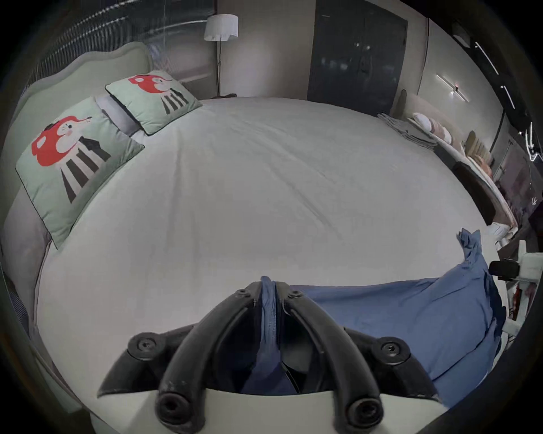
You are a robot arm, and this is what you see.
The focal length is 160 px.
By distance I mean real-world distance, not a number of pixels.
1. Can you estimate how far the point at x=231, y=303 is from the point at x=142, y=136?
29.8 inches.
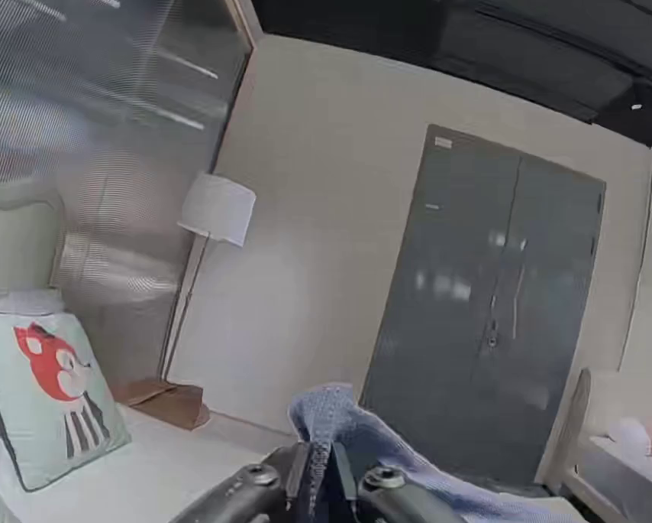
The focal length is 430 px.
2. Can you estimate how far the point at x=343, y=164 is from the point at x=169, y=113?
49.3 inches.
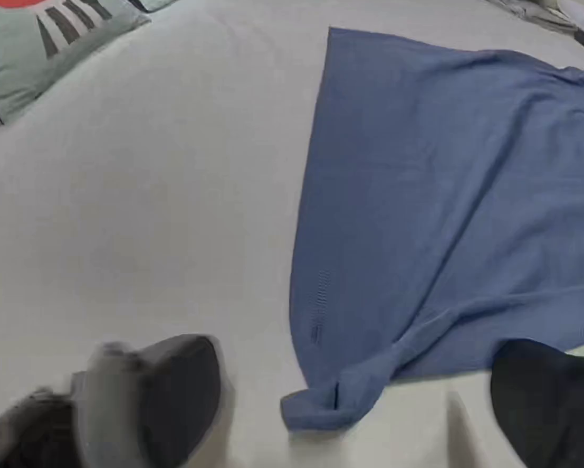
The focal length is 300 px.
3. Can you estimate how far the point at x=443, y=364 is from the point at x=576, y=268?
5.1 inches.
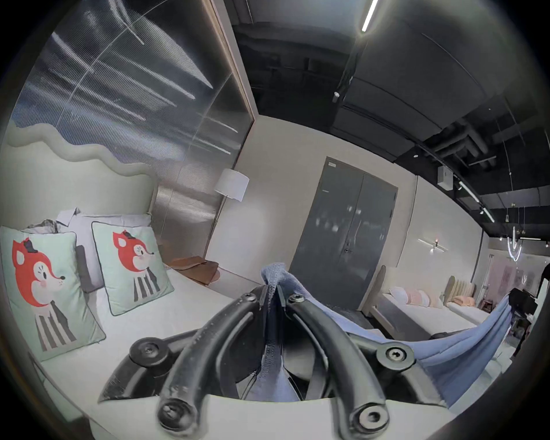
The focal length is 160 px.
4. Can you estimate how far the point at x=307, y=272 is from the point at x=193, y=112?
101.8 inches.
